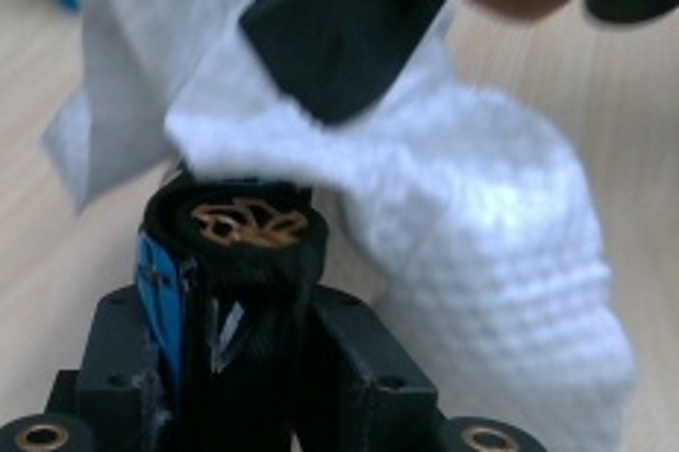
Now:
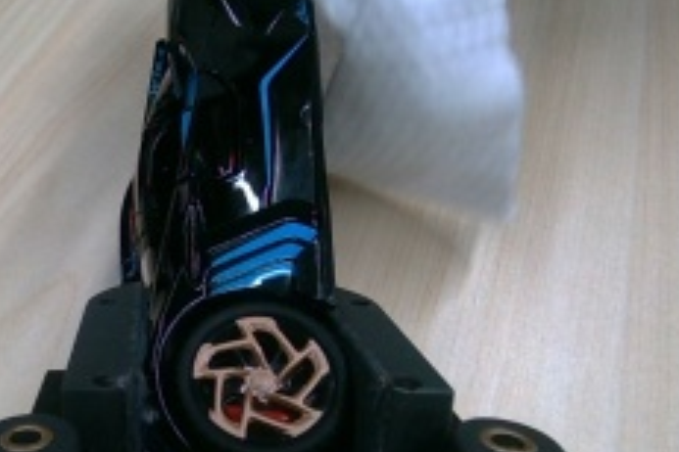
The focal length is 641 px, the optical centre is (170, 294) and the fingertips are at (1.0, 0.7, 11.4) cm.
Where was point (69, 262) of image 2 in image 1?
[51, 360]
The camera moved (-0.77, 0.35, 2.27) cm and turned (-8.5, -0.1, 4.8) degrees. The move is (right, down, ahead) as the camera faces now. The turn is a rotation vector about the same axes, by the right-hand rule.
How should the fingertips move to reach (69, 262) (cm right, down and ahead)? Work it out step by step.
Same point in image 1: (51, 360)
Lens distortion: small
With the camera's turn undone = (51, 360) rotated by (8.5, 0.1, -4.8) degrees = (55, 274)
Parallax in x = 55 - 69 = -14 px
Pixels from centre = 55 - 170 = -115 px
Depth = (focal length · move right - pixels from centre · move ahead) / parallax = (641 · (-0.77) - (-115) · 2.27) / (-14) = (-493.57 - (-261.05)) / (-14) = -232.52 / (-14) = 16.6 cm
Right of the camera = (x - centre x) · depth / focal length = (69 - 170) · 16.6 / 641 = -2.6 cm
Down from the camera = (y - centre y) · depth / focal length = (262 - 294) · 16.6 / 641 = -0.8 cm
Offset = (right, down, depth) - fingertips = (-2.6, -0.8, 16.6) - (1.0, 0.7, 11.4) = (-3.6, -1.5, 5.2) cm
Would the fingertips close on that exact spot? no
